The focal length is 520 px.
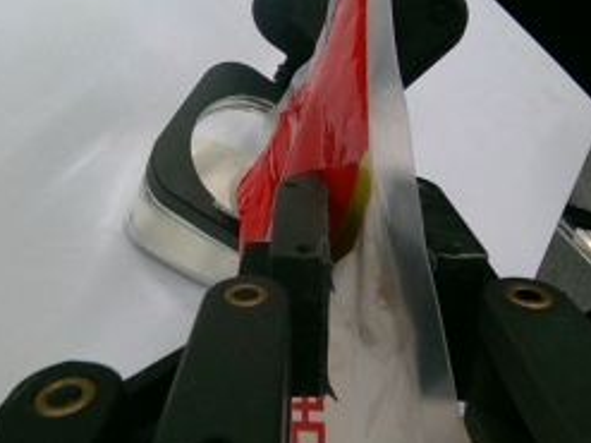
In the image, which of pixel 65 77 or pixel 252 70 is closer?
pixel 252 70

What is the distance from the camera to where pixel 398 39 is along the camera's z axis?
0.192 metres

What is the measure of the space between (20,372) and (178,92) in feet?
0.553

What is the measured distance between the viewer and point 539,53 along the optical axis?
45.5 centimetres

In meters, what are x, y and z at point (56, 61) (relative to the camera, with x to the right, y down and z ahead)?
(-0.130, -0.087, 0.279)

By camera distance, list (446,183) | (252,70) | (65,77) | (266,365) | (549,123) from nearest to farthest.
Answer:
(266,365), (252,70), (65,77), (446,183), (549,123)

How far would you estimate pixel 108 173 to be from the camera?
0.896 feet

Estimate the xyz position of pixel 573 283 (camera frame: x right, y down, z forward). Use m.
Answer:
(0.753, 0.168, 1.399)

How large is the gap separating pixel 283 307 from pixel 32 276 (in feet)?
0.692

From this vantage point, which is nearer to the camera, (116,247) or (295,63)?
(295,63)

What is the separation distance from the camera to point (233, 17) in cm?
33.5

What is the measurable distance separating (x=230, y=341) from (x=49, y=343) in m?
0.206

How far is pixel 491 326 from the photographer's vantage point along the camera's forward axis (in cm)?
7.1

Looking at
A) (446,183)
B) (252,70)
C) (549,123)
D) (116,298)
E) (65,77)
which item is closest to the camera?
(252,70)

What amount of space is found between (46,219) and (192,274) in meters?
0.076

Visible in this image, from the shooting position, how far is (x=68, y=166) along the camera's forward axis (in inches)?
10.47

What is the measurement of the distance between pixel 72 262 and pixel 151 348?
2.24 inches

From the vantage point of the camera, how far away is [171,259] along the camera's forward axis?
0.264 m

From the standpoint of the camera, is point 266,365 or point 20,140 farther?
point 20,140

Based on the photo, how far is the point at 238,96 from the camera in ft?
0.733

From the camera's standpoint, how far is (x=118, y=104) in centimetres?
28.7

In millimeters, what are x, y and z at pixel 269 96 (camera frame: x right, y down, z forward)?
(-12, -55, 229)
